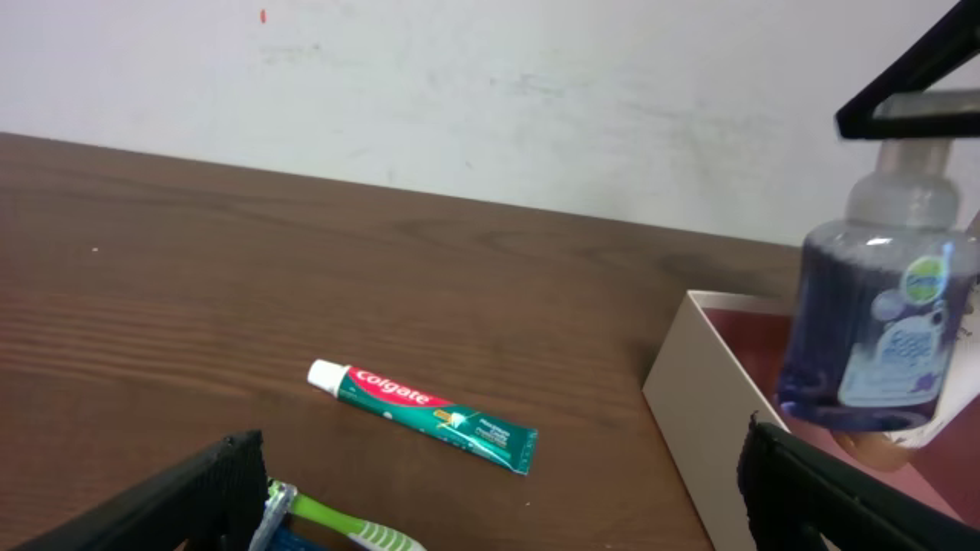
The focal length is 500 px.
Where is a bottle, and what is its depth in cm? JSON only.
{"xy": [890, 265], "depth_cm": 22.8}
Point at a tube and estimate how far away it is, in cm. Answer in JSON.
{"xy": [498, 441], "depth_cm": 29.6}
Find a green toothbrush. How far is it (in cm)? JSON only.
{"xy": [311, 511], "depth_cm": 24.2}
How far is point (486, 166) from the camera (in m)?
0.59
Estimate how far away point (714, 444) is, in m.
0.27
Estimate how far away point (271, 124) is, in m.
0.55
